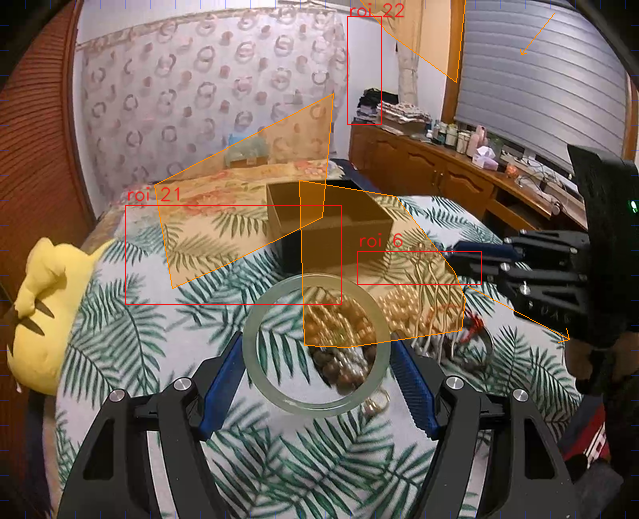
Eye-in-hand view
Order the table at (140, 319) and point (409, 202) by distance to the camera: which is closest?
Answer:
Depth-wise, of the table at (140, 319) and point (409, 202), the nearer is the table at (140, 319).
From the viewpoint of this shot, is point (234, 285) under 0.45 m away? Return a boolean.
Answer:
true
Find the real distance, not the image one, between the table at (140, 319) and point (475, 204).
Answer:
Point (475, 204) lies at a distance from the table at (140, 319) of about 1.480 m.
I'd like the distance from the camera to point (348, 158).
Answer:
Point (348, 158) sits 2.275 m from the camera.
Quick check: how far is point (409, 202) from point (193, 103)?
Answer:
In the real scene, point (409, 202) and point (193, 103) are separated by 1.933 m, point to point.
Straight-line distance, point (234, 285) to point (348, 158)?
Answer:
In the real scene, point (234, 285) and point (348, 158) are separated by 2.360 m, point to point.
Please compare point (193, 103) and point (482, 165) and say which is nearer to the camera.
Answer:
Of the two, point (193, 103) and point (482, 165), the one nearest the camera is point (482, 165).
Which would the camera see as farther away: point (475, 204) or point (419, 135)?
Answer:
From the camera's viewpoint, the farther of point (475, 204) and point (419, 135) is point (419, 135).
